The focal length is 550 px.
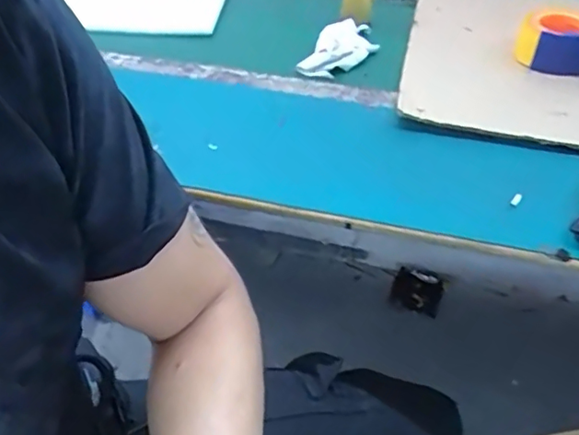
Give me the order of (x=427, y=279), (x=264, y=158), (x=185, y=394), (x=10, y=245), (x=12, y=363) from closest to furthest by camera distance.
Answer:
(x=10, y=245)
(x=12, y=363)
(x=185, y=394)
(x=264, y=158)
(x=427, y=279)

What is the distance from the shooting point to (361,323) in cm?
146.5

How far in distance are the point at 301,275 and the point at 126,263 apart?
1.216 meters

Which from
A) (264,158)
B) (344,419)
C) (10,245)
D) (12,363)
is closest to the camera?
(10,245)

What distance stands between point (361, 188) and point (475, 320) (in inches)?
28.98

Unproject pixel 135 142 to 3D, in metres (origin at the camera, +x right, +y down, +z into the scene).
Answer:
(-0.089, -0.043, 0.318)

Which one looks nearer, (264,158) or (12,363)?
(12,363)

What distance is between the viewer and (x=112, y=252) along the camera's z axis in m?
0.308

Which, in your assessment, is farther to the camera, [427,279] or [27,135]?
[427,279]

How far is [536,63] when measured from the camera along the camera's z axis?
77.3cm

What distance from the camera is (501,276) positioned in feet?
4.454

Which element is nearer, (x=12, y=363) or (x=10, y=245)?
(x=10, y=245)

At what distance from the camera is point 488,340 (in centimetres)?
131.7

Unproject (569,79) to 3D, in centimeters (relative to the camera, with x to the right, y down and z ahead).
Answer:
(39.0, -19.2, 76.5)

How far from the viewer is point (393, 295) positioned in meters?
1.449

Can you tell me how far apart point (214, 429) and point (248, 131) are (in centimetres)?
61.9

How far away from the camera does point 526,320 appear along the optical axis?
4.280ft

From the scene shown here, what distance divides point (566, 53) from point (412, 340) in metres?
0.859

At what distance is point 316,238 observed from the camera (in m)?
1.462

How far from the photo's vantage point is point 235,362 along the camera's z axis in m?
0.368

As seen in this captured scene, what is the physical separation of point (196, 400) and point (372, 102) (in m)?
0.463

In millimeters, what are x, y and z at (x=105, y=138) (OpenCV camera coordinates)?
(-96, -41, 288)

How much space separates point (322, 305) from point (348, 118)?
0.849 meters
